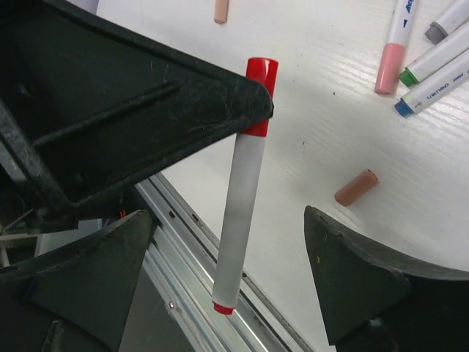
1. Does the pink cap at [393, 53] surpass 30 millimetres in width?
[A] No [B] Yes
A
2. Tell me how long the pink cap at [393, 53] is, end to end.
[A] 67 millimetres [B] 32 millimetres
B
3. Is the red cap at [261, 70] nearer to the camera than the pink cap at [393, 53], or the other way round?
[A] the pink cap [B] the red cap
B
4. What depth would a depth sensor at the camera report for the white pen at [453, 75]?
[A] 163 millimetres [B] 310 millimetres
A
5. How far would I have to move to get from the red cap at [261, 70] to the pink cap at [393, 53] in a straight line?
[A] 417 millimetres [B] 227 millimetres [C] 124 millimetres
C
